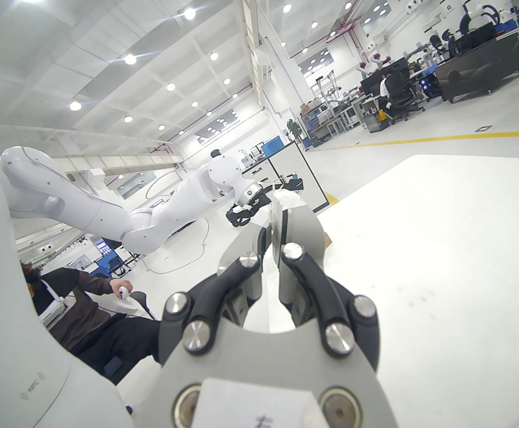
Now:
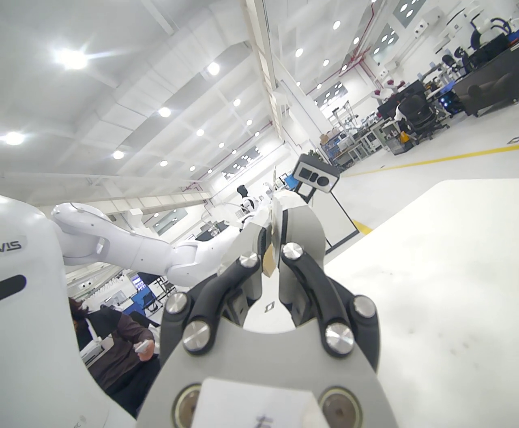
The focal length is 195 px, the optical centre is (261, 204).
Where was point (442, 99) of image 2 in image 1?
[423, 82]
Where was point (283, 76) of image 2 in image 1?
[268, 32]
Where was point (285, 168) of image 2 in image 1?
[263, 136]
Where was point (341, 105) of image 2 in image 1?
[325, 74]
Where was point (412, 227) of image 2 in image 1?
[382, 198]
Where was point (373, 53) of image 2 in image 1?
[363, 22]
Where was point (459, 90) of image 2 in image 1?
[440, 74]
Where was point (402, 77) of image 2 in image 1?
[389, 53]
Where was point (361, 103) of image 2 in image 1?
[346, 75]
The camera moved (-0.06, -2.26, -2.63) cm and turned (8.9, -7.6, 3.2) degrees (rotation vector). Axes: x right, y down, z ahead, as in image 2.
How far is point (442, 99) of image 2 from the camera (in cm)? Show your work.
Same point in image 1: (423, 82)
Lens distortion: too large to triangulate
Depth ≈ 335.6 cm
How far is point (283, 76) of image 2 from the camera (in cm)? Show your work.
Same point in image 1: (268, 32)
Lens distortion: too large to triangulate
Depth ≈ 461.5 cm
